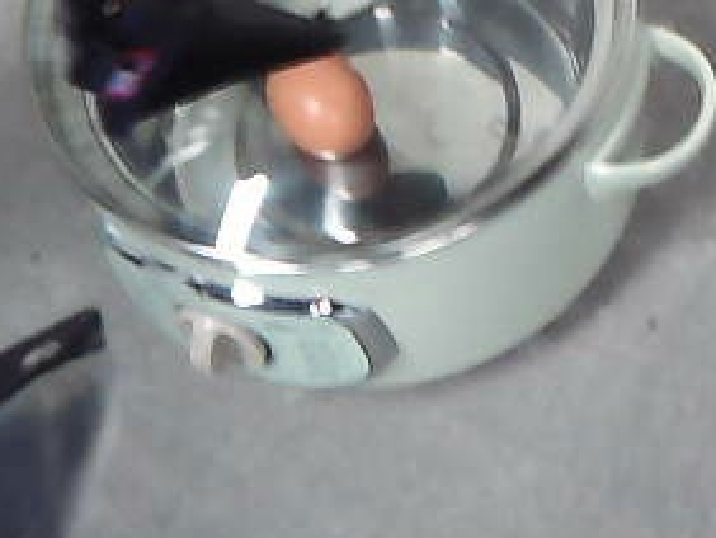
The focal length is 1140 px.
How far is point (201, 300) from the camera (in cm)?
41.4
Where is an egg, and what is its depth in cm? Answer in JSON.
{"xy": [321, 107], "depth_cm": 45.8}
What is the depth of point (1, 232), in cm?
56.8
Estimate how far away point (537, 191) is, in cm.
40.6
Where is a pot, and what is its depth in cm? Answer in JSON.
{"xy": [394, 262], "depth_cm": 39.5}
